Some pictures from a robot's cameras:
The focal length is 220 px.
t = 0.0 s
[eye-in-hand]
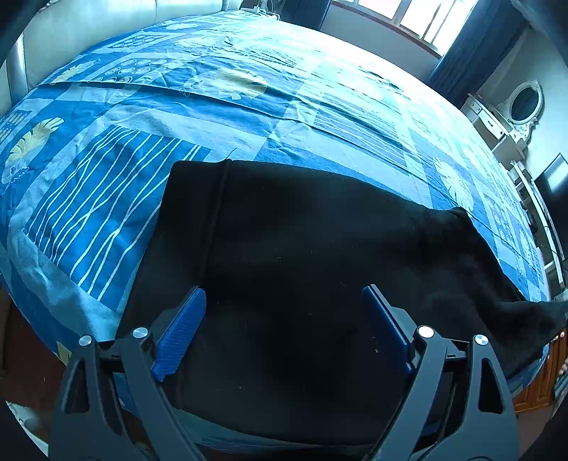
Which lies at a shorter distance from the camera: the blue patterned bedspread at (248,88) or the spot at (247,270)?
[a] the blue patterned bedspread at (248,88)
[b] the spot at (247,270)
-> b
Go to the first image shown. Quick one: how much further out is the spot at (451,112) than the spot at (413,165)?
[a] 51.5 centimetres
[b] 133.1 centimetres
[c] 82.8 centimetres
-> a
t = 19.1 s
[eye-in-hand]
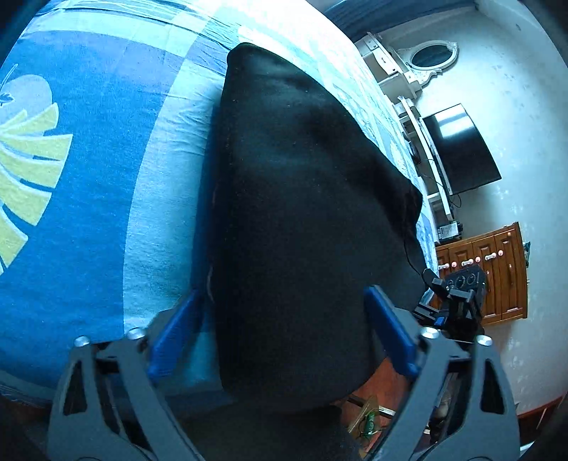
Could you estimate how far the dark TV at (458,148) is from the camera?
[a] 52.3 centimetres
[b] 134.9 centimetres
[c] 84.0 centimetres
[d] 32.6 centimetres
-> b
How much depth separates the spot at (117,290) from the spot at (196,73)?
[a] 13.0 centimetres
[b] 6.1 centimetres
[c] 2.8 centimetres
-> b
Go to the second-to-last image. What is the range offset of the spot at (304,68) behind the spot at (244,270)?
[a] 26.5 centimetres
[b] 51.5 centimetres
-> a
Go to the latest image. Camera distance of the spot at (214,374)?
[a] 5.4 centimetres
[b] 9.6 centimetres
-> b
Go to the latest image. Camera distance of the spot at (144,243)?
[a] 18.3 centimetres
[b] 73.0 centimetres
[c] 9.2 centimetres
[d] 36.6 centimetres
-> c
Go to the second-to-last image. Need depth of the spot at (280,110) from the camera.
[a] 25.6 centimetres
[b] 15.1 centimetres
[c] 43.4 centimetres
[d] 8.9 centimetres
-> a
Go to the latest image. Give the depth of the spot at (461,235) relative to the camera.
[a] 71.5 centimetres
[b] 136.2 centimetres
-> b
